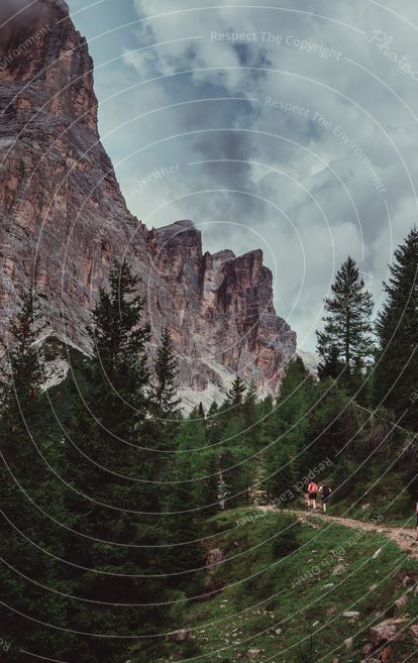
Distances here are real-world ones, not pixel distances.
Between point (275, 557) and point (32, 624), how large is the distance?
35.1ft

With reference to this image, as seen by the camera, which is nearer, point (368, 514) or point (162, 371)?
point (368, 514)

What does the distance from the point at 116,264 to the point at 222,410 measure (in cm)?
5768

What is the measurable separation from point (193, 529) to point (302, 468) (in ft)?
30.7

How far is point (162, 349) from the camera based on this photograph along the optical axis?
142 ft

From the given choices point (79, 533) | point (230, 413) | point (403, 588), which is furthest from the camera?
point (230, 413)

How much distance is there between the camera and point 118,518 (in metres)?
18.4

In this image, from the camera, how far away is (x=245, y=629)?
1659cm

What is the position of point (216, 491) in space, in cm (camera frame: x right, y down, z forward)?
(57, 1186, 3684)

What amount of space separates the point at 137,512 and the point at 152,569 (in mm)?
2338

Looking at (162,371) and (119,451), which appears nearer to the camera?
(119,451)

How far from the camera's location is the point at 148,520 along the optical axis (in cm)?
2012

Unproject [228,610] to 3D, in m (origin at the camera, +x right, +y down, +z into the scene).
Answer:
(0.77, 10.91, 19.68)

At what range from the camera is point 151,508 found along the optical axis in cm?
2176

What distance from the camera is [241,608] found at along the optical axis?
1933 cm

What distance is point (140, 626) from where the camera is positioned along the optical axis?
1827cm

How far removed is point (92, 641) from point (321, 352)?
95.0ft

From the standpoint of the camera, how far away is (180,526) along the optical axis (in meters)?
24.8

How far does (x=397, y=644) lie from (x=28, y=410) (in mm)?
17266

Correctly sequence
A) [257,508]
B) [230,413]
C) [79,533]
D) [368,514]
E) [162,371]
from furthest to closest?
[230,413]
[162,371]
[257,508]
[368,514]
[79,533]

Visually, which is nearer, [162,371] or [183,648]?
[183,648]

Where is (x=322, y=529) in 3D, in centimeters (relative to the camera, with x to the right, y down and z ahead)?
(500, 871, 2196)

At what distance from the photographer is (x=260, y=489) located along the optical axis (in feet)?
132
